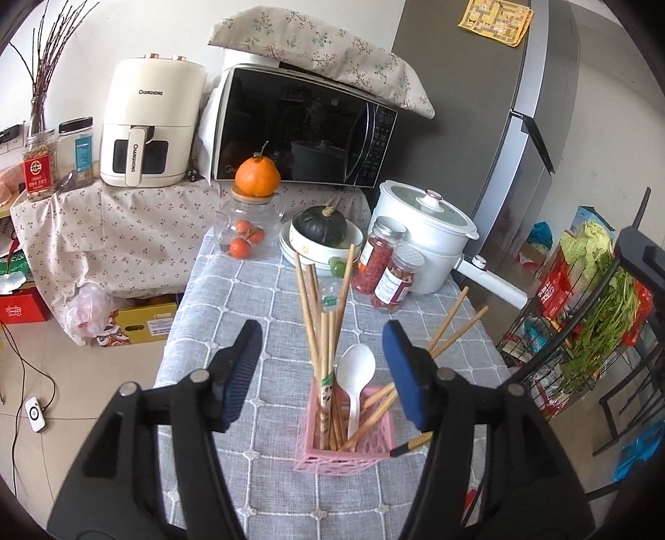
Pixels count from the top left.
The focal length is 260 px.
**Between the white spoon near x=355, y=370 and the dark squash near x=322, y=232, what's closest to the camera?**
the white spoon

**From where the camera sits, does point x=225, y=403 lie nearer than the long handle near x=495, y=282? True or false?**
true

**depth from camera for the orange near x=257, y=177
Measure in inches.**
roughly 16 inches

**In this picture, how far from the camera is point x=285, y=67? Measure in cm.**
roughly 40 centimetres

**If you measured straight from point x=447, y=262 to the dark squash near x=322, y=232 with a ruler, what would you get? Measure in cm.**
roughly 26 centimetres

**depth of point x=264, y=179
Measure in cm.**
roughly 41 centimetres

